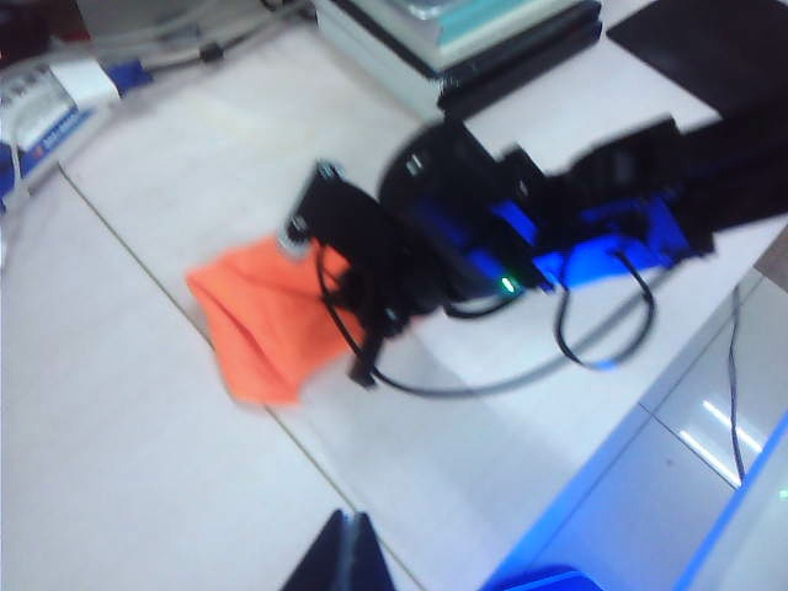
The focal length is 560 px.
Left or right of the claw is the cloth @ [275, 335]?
Pretty sure it's left.

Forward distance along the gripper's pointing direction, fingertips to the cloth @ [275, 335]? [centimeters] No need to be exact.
About 31 cm along the axis.

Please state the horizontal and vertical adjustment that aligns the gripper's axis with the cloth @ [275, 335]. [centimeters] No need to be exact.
Shift 10 cm to the left and 16 cm down.

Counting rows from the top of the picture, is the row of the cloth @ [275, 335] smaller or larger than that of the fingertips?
The row number is smaller for the cloth @ [275, 335].

